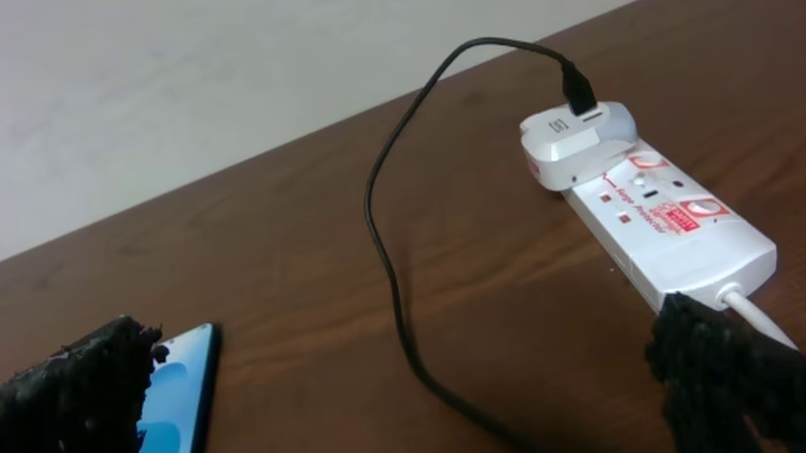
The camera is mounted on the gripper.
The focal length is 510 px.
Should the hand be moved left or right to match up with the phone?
Left.

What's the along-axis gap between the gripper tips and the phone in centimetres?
17.7 centimetres.

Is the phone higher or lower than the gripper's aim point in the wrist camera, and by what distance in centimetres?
Down 19.9 centimetres.

